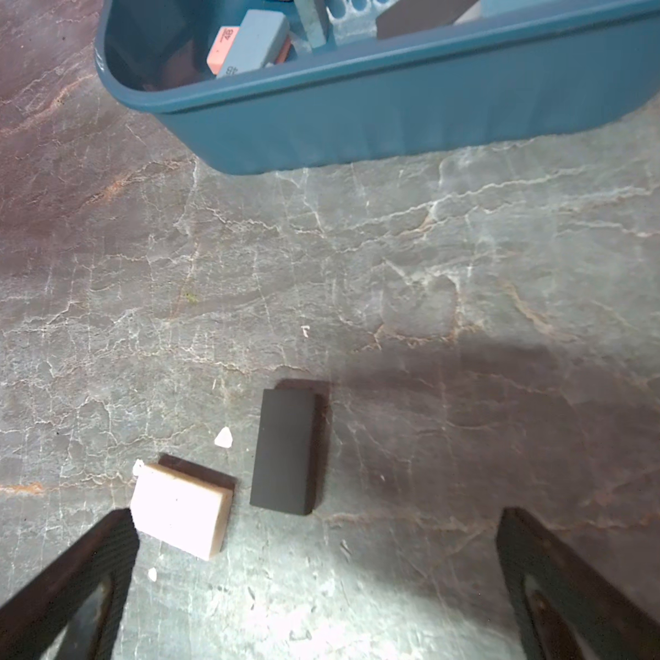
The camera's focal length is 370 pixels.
If the arm picks up objects in order from the right of the image to the left, which does it grab first, the white eraser near column 181, row 510 or the dark eraser near column 284, row 468?
A. the white eraser
B. the dark eraser
B.
If the dark eraser near column 284, row 468 started tipping sideways toward the white eraser near column 181, row 510, which side of the dark eraser near column 284, row 468, right or left as the camera sees it, would need a brace?
A. right
B. left
B.
